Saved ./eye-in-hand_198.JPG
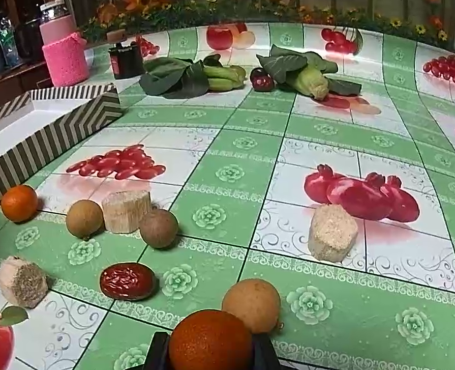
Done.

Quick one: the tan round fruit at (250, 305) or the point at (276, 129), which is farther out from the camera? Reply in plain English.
The point at (276, 129), it's more distant.
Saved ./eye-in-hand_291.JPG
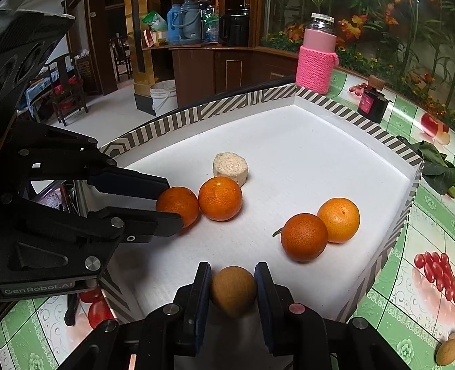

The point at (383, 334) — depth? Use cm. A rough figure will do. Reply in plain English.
It's 9 cm away.
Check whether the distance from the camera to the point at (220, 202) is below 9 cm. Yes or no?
No
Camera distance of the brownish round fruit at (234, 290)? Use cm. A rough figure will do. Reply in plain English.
Somewhere near 10 cm.
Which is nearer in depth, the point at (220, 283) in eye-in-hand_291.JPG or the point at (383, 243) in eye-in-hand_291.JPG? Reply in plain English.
The point at (220, 283) in eye-in-hand_291.JPG sits closer.
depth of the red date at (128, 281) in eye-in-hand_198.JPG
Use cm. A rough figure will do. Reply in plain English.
About 14 cm.
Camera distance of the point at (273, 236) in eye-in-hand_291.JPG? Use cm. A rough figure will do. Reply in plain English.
Around 14 cm.
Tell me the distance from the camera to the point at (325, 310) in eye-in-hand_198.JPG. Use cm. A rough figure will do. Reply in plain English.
Around 14 cm.
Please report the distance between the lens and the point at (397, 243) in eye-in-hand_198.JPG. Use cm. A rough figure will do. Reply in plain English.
Looks like 17 cm.
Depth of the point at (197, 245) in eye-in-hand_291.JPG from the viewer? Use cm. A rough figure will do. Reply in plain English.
Roughly 14 cm.
